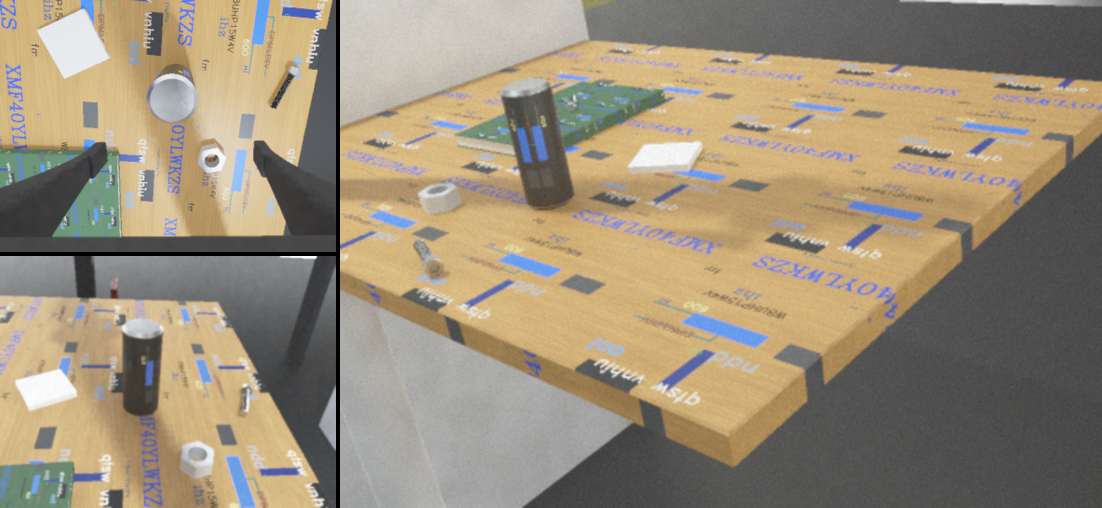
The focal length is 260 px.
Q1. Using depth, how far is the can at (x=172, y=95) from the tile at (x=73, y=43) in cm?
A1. 19.5 cm.

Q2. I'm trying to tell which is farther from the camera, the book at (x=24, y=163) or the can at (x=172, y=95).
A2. The book.

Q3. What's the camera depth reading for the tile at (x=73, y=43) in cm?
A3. 38.0 cm.

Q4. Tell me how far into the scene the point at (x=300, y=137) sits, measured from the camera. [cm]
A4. 41.3 cm.

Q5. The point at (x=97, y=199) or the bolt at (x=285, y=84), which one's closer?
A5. The bolt at (x=285, y=84).

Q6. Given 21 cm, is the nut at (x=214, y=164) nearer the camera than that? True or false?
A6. False.

